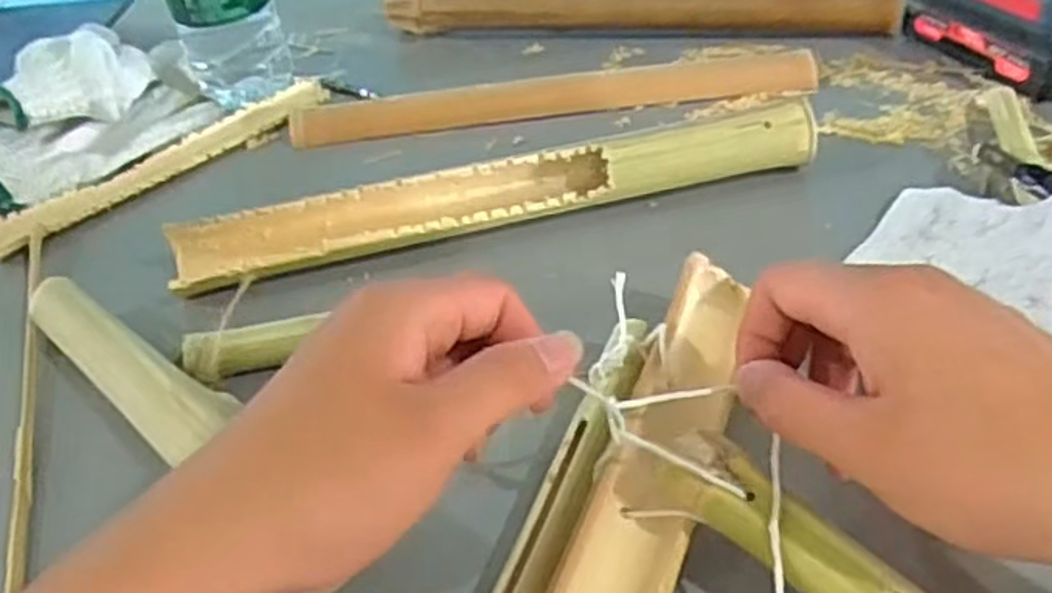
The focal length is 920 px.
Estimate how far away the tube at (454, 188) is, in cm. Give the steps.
Endpoints: (175, 262), (814, 131)
Real size ≈ 33.2 cm
Size in pixels = sqrt((814 - 175)^2 + (262 - 131)^2) = 652 px
Distance = focal length * real size / size in pixels = 920 * 33.2 / 652 = 46.8 cm
